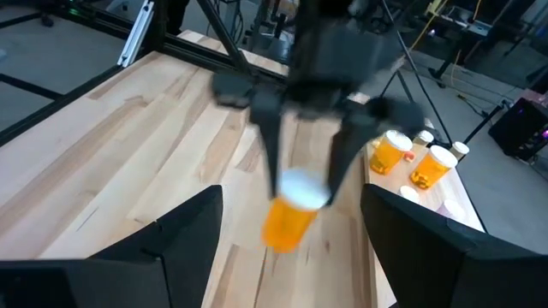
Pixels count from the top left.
Tell which is farther away: the white cap at (301, 187) or the spot at (223, 50).

the spot at (223, 50)

distance camera the spot at (162, 240)
Round it.

6 centimeters

Quick one: depth of the spot at (100, 79)? Round it.

51 centimeters

Estimate the distance from the camera to the spot at (342, 248). Round it.

39 centimeters

How far does the camera sit from the spot at (59, 193)? Round it.

33 centimeters

camera to the spot at (64, 62) distance pls
Round it.

189 centimeters

Looking at this photo, what's the depth of the spot at (32, 228)? Round it.

29 centimeters

